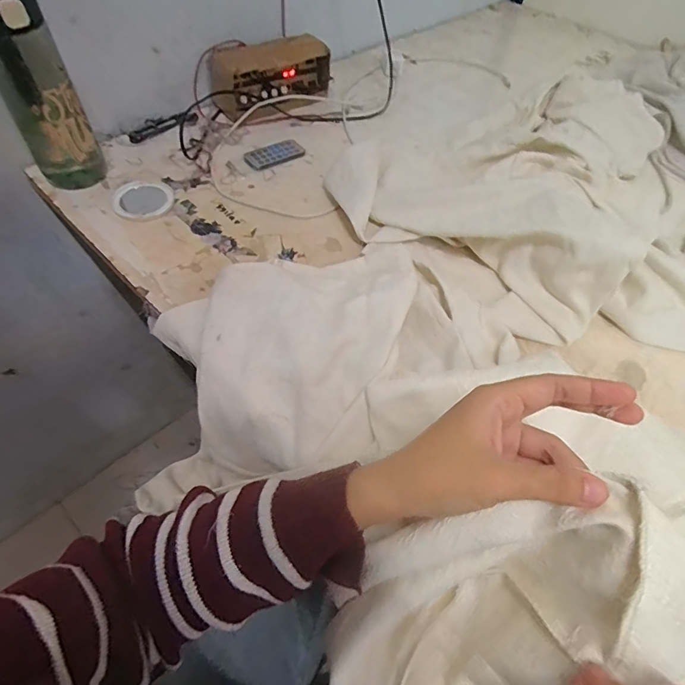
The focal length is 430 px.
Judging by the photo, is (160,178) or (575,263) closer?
(575,263)

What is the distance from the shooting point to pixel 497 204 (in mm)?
493

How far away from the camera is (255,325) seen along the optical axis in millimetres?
398

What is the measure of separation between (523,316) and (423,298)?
0.114 metres

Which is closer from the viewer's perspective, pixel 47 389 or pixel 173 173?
pixel 173 173

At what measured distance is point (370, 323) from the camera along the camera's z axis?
1.298 ft

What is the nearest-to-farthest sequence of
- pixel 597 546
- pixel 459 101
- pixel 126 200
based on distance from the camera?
pixel 597 546 → pixel 126 200 → pixel 459 101

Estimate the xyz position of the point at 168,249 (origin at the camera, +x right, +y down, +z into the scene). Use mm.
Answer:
(-205, -110, 502)

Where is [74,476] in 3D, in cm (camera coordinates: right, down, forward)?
(-62.6, 31.3, 99.2)

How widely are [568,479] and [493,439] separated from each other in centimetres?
3.9

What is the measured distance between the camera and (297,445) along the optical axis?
1.161ft

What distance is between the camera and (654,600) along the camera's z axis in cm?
19.3

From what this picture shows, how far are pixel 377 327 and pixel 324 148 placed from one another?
0.379m

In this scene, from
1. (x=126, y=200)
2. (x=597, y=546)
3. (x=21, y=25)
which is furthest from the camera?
(x=126, y=200)

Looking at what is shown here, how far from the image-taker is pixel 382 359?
370mm

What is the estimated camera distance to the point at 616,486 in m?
0.211

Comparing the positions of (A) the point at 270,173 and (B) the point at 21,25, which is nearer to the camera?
(B) the point at 21,25

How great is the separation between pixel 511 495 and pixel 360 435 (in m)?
0.151

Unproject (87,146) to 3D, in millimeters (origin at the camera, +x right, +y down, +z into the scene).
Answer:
(-314, -241, 523)

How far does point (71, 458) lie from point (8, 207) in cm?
61.0

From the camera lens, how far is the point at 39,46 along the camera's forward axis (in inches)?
16.99

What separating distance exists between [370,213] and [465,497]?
1.285 ft

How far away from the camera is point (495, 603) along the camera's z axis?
0.260 metres
